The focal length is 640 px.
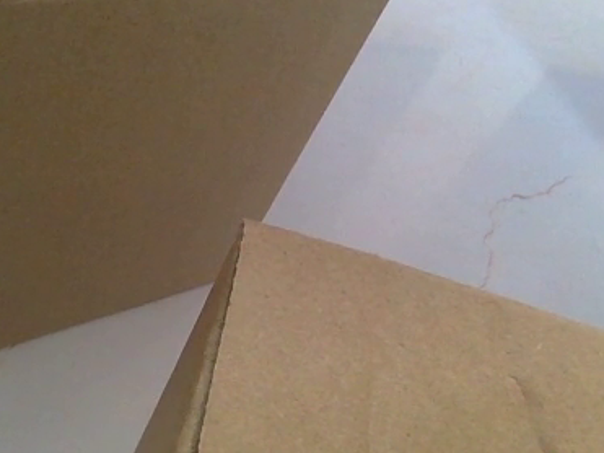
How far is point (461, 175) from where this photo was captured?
14.52 inches

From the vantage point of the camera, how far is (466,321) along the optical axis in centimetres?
11.3

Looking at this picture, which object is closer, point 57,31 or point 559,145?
point 57,31

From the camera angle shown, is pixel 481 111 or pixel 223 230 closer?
pixel 223 230

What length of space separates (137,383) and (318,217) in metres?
0.123

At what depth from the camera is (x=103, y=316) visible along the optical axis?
0.810 ft

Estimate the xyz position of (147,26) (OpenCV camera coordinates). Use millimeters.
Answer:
(-31, -39, 126)

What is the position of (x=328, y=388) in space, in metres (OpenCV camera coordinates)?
(0.004, 0.024, 0.095)

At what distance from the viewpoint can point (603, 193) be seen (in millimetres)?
402

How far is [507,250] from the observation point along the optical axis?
348 mm

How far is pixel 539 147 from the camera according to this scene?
0.406 m

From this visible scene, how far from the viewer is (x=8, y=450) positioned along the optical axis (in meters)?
0.210

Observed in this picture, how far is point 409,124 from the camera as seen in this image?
1.242 ft

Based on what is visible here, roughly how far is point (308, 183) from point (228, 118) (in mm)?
161

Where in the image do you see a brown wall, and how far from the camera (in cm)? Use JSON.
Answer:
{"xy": [20, 121], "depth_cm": 13.2}

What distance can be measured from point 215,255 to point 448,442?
162mm

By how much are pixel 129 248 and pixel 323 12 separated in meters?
0.101

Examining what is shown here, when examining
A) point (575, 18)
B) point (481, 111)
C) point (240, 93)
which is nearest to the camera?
point (240, 93)
